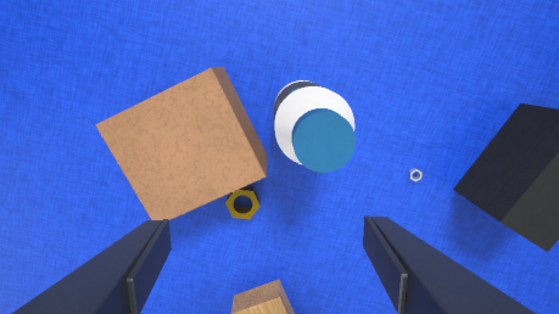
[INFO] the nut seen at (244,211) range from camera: 0.299 m
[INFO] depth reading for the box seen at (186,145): 0.230 m
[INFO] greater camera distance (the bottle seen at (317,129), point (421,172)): Point (421,172)
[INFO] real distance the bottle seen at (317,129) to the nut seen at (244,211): 0.155 m
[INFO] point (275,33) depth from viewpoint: 0.268 m
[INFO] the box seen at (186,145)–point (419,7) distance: 0.205 m
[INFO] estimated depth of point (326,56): 0.274 m
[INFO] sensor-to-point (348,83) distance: 0.280 m
